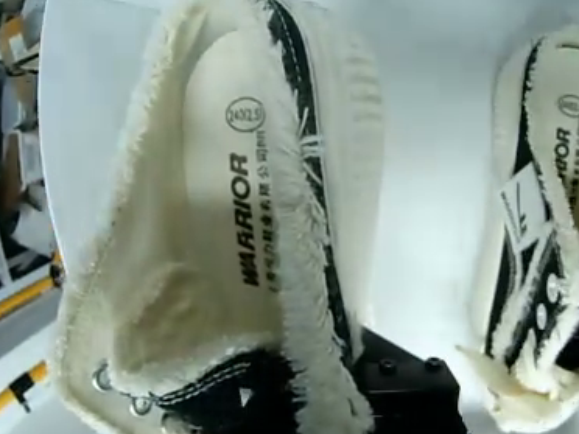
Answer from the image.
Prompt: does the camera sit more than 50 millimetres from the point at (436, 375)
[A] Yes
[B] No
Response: A

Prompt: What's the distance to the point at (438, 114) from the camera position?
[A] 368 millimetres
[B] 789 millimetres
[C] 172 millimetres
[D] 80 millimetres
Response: C

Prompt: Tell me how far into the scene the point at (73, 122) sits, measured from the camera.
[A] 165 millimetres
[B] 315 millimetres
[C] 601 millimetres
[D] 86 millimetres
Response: B

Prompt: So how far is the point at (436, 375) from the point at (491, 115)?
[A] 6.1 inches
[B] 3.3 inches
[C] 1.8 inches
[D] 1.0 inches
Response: A

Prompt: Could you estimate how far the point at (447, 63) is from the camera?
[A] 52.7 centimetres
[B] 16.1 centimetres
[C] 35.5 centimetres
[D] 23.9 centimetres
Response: B

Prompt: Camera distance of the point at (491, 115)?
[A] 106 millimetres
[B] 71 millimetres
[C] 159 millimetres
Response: C

